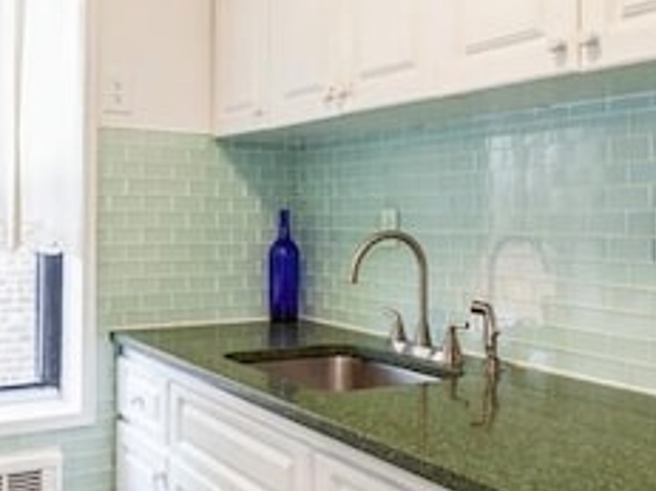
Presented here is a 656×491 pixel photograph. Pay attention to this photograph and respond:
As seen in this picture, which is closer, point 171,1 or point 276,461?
point 276,461

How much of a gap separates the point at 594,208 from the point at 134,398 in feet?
4.27

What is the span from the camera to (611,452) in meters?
1.24

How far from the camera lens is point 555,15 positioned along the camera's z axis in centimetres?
137

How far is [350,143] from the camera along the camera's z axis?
2.47 meters

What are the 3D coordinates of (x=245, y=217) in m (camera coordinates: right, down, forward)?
(-0.26, -0.09, 2.62)

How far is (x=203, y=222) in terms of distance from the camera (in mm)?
2550

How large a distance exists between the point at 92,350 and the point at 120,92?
75cm

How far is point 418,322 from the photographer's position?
2152 mm

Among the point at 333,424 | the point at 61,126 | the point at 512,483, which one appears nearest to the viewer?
the point at 512,483

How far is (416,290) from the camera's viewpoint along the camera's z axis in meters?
2.22

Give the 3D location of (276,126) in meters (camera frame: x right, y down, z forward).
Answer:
(-0.14, -0.32, 2.20)

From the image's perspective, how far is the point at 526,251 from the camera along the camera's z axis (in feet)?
6.19

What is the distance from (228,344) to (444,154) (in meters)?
0.75

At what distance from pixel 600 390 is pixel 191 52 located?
1.56 m

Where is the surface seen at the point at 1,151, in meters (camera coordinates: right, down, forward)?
(-0.88, -0.25, 2.19)

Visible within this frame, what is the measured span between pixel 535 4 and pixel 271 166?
1386 mm

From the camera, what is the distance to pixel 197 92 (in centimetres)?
254

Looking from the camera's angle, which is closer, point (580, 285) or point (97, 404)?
point (580, 285)

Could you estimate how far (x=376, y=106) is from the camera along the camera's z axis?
5.96 feet

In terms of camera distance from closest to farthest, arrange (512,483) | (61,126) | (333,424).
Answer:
(512,483), (333,424), (61,126)

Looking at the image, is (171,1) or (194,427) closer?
(194,427)

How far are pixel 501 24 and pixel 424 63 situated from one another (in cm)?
22
